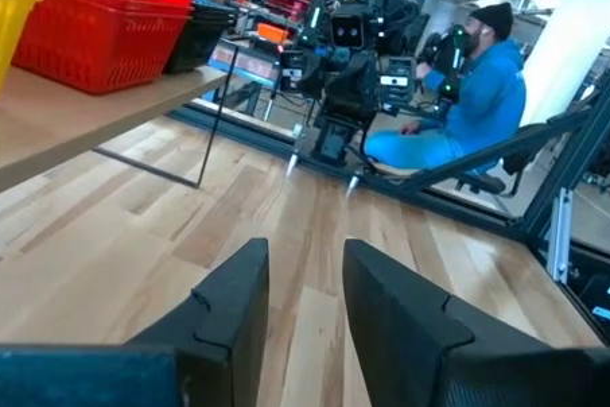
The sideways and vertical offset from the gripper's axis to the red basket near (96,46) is 11.7 centimeters to the left and 4.4 centimeters up.
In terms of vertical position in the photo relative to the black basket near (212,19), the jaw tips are further down.
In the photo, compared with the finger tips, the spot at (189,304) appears lower.
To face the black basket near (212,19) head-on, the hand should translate 6.9 centimeters to the left and 6.2 centimeters up.
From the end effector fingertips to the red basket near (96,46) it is 21.5 centimeters.
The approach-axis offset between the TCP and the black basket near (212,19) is 33.6 centimeters.
